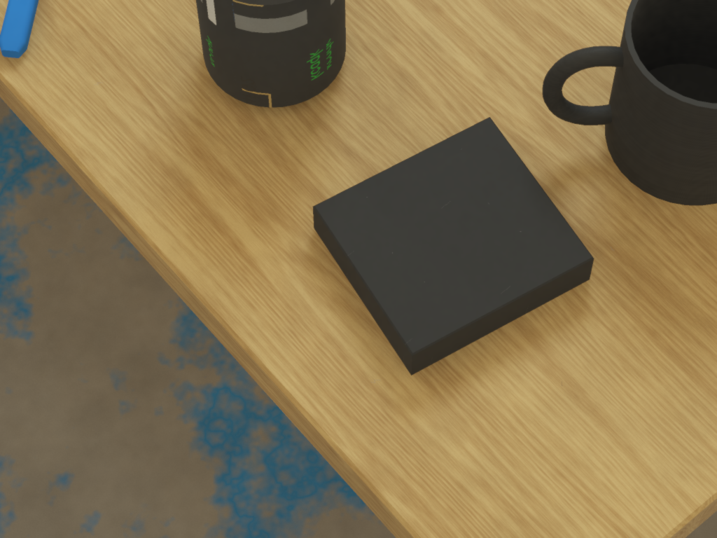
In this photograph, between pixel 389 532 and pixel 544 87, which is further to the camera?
pixel 389 532

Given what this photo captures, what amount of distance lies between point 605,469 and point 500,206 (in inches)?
5.55

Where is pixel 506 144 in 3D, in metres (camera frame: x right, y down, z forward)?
(0.075, -0.063, 0.974)

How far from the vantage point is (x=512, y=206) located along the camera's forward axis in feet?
3.139

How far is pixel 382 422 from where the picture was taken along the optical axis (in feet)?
3.043

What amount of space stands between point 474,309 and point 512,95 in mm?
143

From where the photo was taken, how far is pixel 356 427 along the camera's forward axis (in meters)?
0.926

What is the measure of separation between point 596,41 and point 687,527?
27.3cm

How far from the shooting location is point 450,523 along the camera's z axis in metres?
0.903

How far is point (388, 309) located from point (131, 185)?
158mm

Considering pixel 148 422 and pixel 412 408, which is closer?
pixel 412 408

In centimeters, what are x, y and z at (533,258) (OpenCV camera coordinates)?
(8.6, -0.5, 94.3)

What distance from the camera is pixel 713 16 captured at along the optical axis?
98.1 cm

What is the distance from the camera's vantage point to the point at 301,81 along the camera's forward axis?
0.991 m

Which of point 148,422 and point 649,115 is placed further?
point 148,422

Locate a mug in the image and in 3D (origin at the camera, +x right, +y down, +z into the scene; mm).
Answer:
[647,111], at (140, -76, 932)

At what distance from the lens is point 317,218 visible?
0.961 m

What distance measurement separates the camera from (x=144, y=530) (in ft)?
5.147
